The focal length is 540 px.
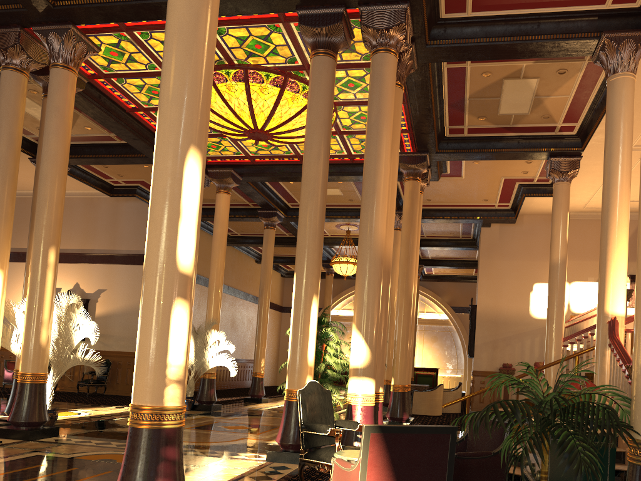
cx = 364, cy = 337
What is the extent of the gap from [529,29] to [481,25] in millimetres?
665

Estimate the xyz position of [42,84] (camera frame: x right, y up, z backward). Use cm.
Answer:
(-530, 413, -888)

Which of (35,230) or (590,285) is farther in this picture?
(590,285)

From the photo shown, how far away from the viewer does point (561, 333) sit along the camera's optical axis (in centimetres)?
1139

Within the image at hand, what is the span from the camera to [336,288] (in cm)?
2961

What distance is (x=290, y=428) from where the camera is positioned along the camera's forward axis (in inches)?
272

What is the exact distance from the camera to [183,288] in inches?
145

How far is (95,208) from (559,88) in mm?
14098

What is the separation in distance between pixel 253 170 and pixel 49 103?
243 inches

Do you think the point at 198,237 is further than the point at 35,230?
No

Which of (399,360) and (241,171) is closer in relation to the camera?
(399,360)

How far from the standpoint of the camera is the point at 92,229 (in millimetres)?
17072

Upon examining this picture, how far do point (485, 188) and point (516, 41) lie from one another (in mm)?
7086

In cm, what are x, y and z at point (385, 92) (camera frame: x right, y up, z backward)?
(25, 316, -703)

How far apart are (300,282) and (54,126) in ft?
14.5

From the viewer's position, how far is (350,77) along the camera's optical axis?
9334 millimetres

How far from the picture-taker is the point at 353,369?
6.87 meters

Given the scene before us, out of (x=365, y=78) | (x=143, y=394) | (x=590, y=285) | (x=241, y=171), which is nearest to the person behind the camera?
(x=143, y=394)

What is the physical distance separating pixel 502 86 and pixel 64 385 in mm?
14955

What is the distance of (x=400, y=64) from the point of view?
25.7ft

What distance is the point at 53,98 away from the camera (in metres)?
7.85

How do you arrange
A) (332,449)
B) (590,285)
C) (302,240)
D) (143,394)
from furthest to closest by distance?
(590,285) > (302,240) > (332,449) > (143,394)

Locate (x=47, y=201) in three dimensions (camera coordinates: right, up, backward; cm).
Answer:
(-453, 193, -777)
